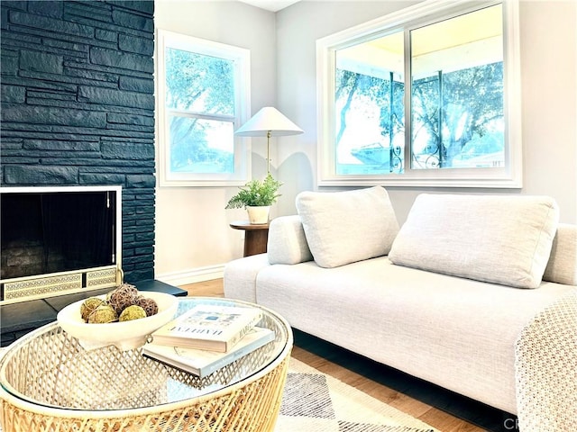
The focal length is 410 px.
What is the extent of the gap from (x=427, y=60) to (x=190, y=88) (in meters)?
1.95

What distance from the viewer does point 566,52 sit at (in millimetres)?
2254

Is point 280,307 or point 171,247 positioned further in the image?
point 171,247

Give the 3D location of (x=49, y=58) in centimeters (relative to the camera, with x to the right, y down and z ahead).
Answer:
(-146, -97, 251)

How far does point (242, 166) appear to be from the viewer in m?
3.86

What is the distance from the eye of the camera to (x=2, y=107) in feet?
7.75

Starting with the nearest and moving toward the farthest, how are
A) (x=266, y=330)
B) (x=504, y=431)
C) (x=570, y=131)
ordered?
(x=266, y=330), (x=504, y=431), (x=570, y=131)

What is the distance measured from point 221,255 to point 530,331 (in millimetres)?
2848

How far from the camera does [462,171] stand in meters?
2.76

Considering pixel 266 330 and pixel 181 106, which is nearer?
pixel 266 330

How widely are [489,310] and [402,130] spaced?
2.06 metres

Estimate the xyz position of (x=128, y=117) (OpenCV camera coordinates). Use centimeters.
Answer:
(-112, -69, 286)

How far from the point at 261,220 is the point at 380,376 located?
159 cm

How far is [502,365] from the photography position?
1.27 meters

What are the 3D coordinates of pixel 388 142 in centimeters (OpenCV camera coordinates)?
(80, -59, 329)

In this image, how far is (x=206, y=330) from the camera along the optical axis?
3.39 feet

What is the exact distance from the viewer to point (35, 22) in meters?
2.46

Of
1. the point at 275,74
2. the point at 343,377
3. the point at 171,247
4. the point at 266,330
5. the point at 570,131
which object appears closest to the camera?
the point at 266,330

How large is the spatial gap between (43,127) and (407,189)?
2459 mm

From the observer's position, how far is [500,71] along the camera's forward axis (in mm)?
2594

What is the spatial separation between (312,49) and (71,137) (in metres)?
2.17

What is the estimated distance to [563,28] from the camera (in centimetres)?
226
